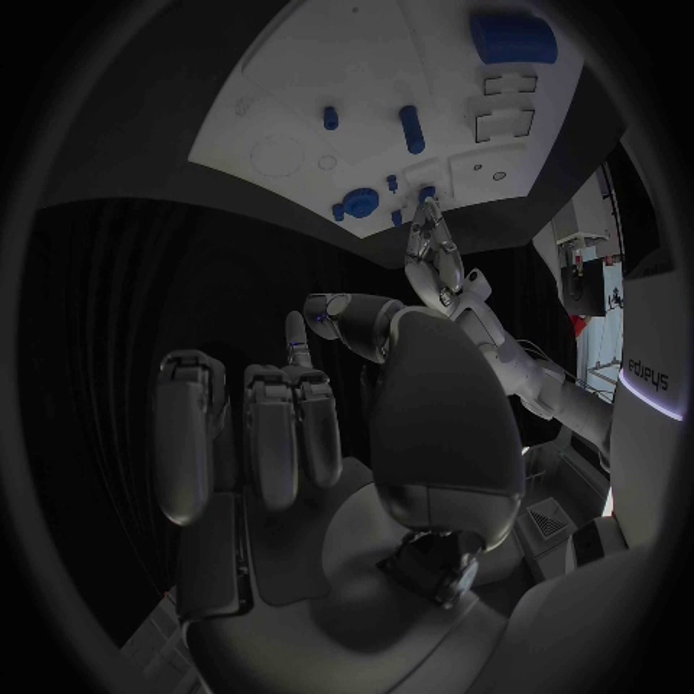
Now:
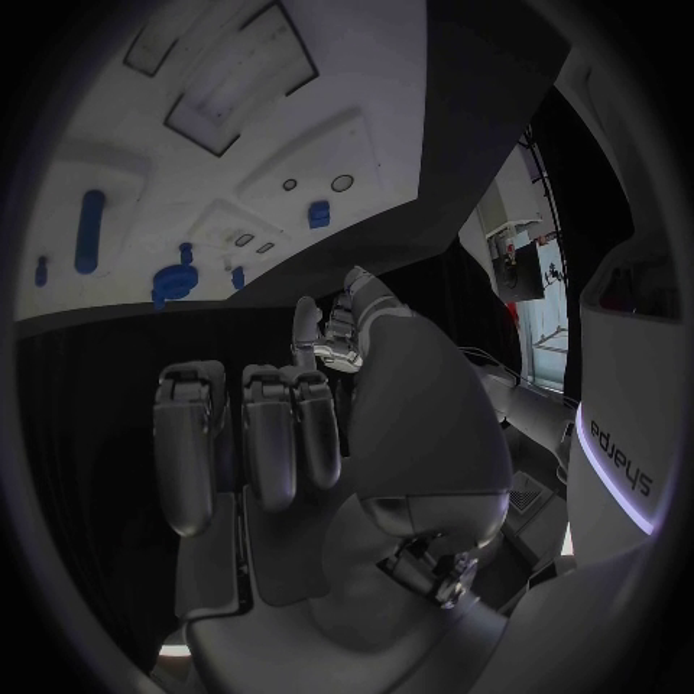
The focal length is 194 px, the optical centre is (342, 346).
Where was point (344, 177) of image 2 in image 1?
[502, 173]
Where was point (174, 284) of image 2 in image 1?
[364, 202]
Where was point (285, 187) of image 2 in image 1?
[474, 167]
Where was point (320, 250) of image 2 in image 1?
[451, 217]
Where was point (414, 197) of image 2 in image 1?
[524, 194]
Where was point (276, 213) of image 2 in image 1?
[458, 180]
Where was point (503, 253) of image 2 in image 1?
[572, 263]
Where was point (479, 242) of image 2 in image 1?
[550, 246]
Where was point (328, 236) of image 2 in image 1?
[465, 207]
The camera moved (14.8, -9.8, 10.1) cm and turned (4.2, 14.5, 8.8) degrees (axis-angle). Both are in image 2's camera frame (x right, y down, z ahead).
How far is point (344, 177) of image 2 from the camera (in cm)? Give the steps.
Match in image 1: (502, 173)
Lens distortion: too large to triangulate
Depth ≈ 15.2 cm
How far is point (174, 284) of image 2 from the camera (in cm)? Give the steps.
Match in image 1: (364, 202)
Lens distortion: too large to triangulate
Depth ≈ 18.2 cm
